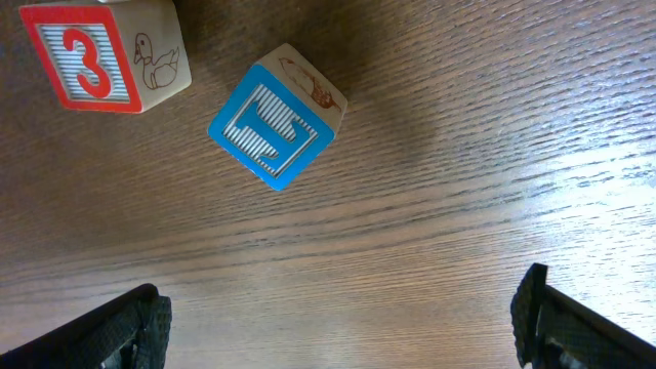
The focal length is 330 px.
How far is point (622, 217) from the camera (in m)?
0.126
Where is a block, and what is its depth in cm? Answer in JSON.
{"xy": [274, 126], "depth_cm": 9.7}
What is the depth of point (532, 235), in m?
0.137
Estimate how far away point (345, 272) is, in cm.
16.9
